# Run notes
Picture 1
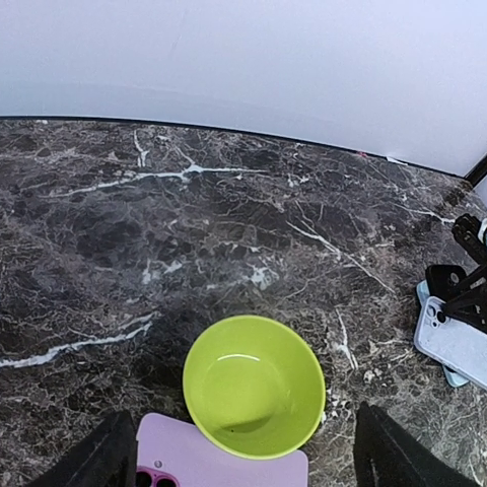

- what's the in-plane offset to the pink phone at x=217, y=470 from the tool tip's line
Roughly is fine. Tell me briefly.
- Approximately 0.02 metres left and 0.16 metres down.
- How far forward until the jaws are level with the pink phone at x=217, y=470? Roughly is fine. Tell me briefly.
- Around 0.07 metres forward.
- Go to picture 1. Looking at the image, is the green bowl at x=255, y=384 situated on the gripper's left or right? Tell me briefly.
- Right, no doubt.
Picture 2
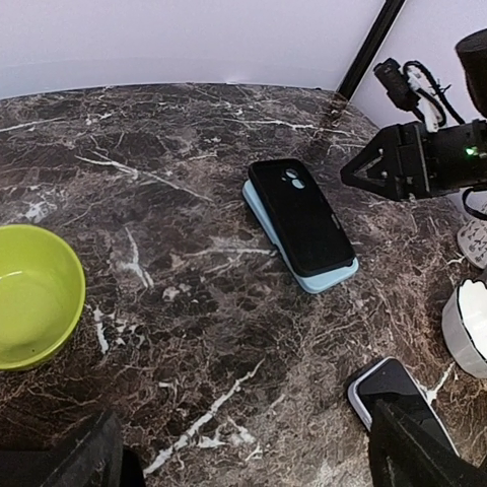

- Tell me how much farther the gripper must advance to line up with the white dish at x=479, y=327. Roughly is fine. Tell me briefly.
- Around 0.25 metres to go.
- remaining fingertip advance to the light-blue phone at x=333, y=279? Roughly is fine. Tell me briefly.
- Around 0.24 metres to go.
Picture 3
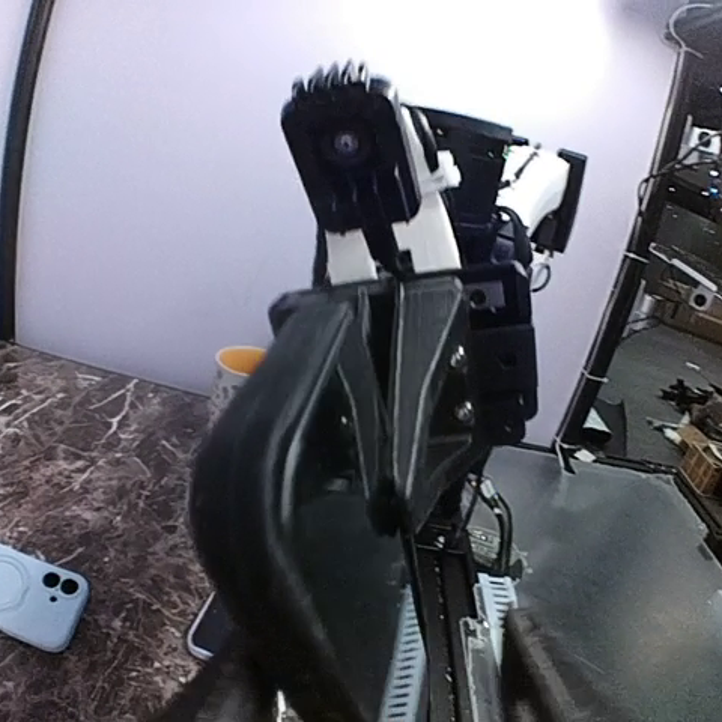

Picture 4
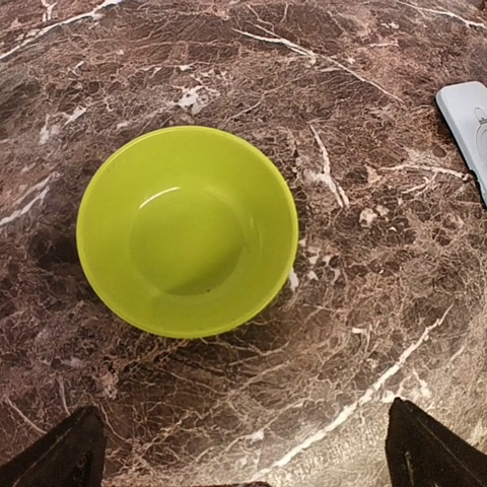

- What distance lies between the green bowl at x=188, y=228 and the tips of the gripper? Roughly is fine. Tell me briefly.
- Close to 0.14 metres.
